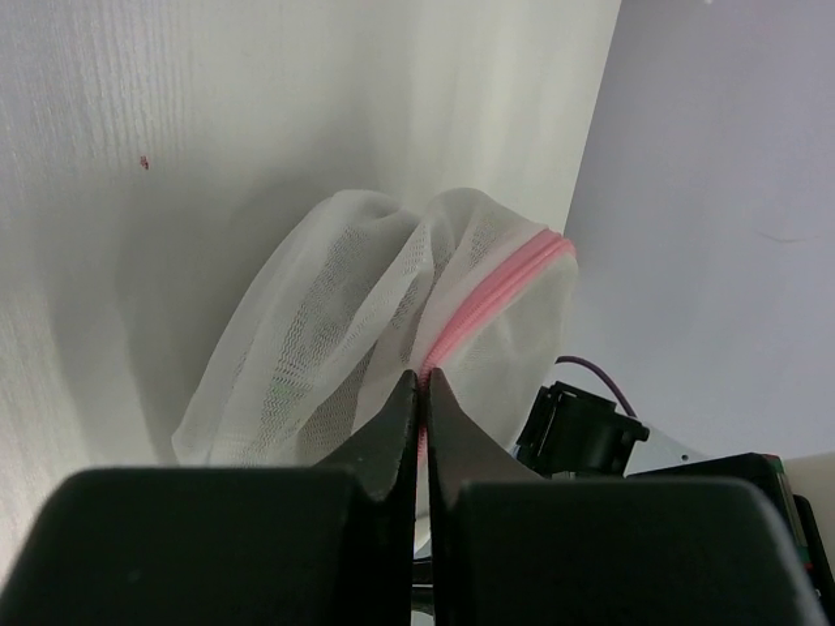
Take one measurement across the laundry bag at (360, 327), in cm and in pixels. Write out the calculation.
Actual size ≈ 11.8 cm
Edge pixels: (226, 329), (561, 325)
Apparent size = √((561 - 226)² + (329 - 325)²) = 335 px
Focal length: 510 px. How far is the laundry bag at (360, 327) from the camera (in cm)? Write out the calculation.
Distance from the camera = focal length × actual size / apparent size = 510 × 11.8 / 335 = 18.0 cm
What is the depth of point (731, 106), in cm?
57.7
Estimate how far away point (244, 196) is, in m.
0.177
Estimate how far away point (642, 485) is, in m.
0.034
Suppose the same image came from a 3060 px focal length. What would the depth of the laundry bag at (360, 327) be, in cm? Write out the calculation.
Distance from the camera = focal length × actual size / apparent size = 3060 × 11.8 / 335 = 107.8 cm
